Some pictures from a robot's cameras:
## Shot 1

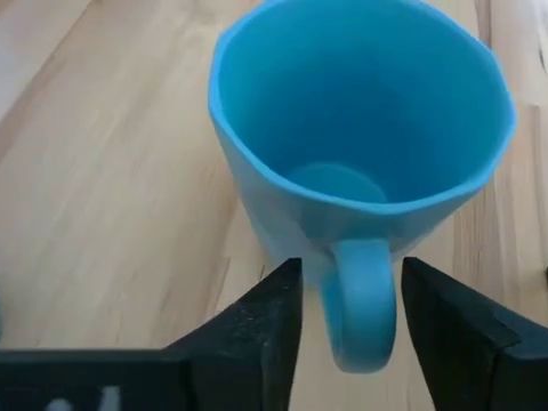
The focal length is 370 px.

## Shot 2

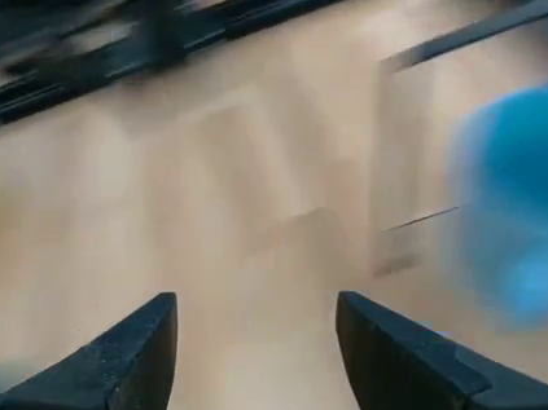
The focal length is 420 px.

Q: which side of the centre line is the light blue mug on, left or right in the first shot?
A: right
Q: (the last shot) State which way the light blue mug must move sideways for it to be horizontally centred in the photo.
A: left
